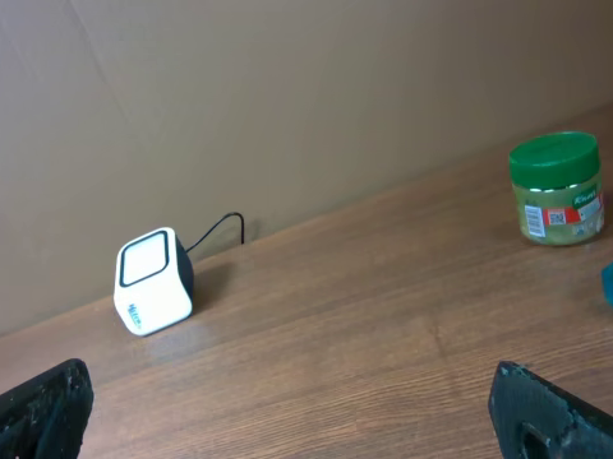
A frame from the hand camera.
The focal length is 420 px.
Along the camera's viewing axis, the spot at pixel (x=56, y=193) is 621 millimetres out.
The spot at pixel (x=165, y=52) lies at roughly 547 millimetres from the camera.
Seen from the camera, the spot at pixel (x=447, y=335) lies at a depth of 338 millimetres.
Of the spot at pixel (x=162, y=337) and the spot at pixel (x=35, y=241), the one sitting further away is the spot at pixel (x=35, y=241).
As for the spot at pixel (x=198, y=165) and the spot at pixel (x=356, y=352), the farther away is the spot at pixel (x=198, y=165).
Straight-line distance, the spot at pixel (x=56, y=193) to the spot at pixel (x=447, y=335): 590 millimetres.
In the real scene, the spot at pixel (x=35, y=241) and the spot at pixel (x=162, y=337) are separated by 323 millimetres, point to point.
